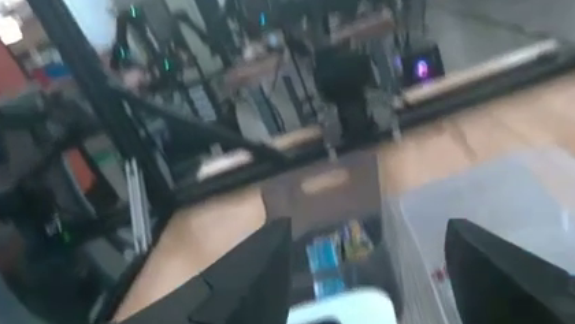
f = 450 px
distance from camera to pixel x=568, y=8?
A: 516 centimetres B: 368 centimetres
B
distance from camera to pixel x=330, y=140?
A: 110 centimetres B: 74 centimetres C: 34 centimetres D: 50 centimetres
B
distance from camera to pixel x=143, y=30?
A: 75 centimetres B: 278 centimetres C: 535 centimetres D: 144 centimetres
B
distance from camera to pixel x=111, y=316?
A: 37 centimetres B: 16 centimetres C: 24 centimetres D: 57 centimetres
D
